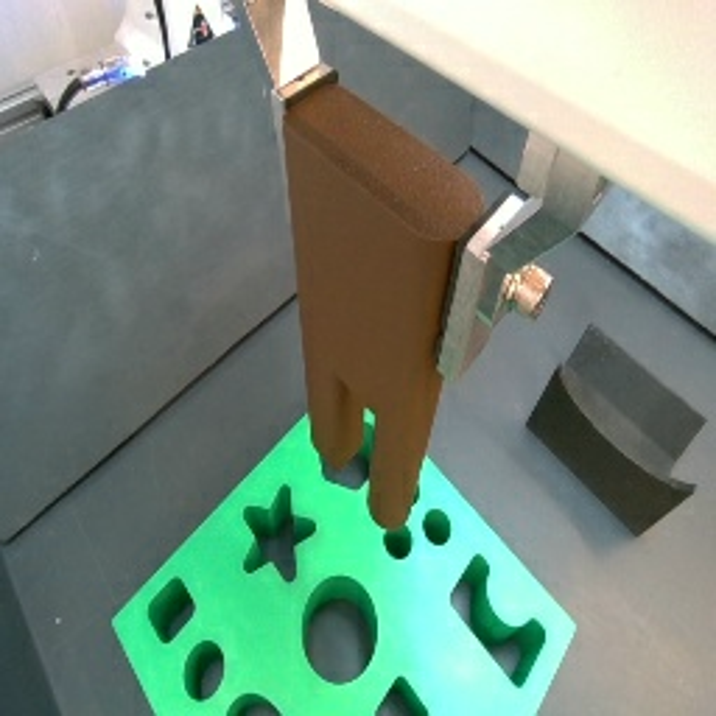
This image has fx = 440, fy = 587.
Relative to the camera, is point [57, 34] farther off than the green board at [208, 602]? Return JSON.
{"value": true}
So how far away from us is point [197, 482] in this picture in mm? A rough figure will do. Return JSON.
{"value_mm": 401}
From the camera, how far is point [420, 244] in mm? A rough figure will do. Return JSON.
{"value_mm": 114}
Point [334, 26] farther than point [213, 683] by in mm? A rough figure will do. Return JSON.
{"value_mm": 158}
In this picture, how far from the camera is point [664, 244] in mm? A rough figure will do. Return JSON.
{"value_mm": 512}
